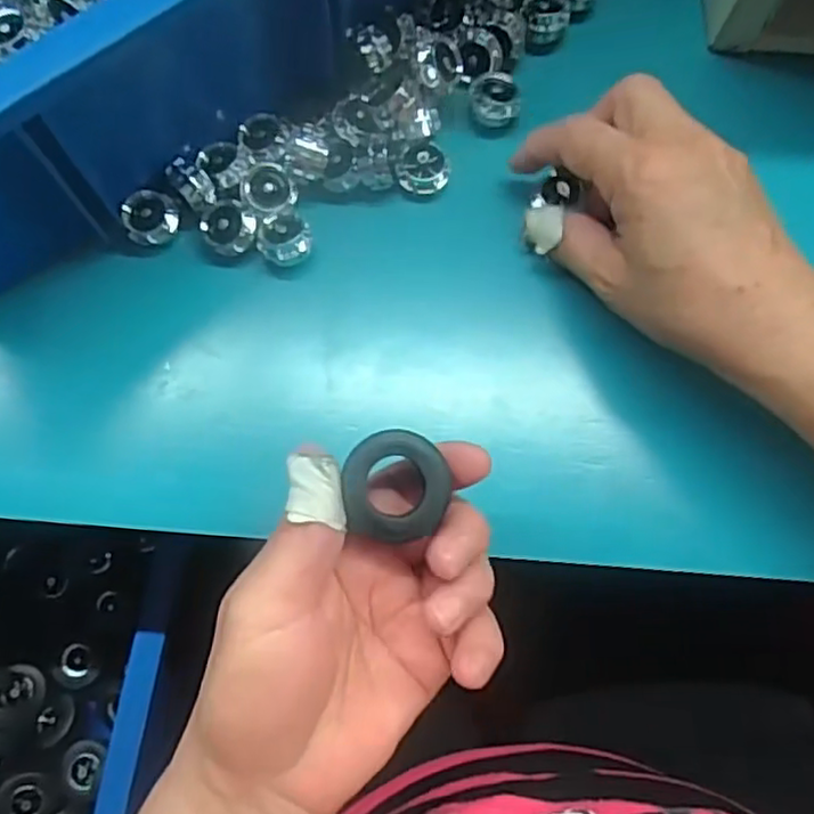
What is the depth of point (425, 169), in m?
0.347
